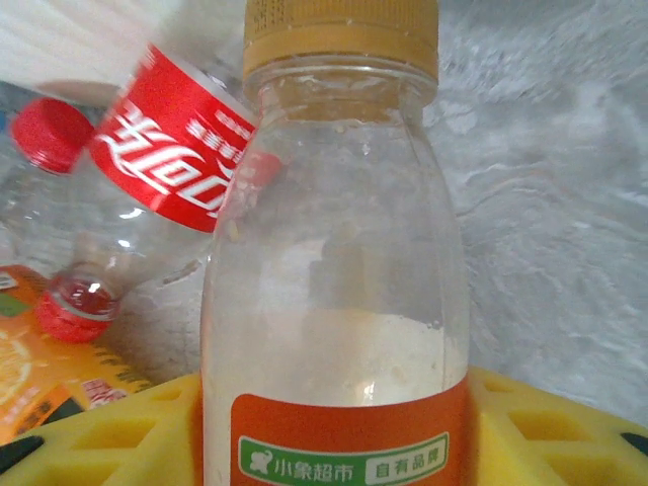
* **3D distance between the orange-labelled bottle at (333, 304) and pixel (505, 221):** 118mm
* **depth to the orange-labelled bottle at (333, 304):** 61mm
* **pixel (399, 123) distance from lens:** 70mm
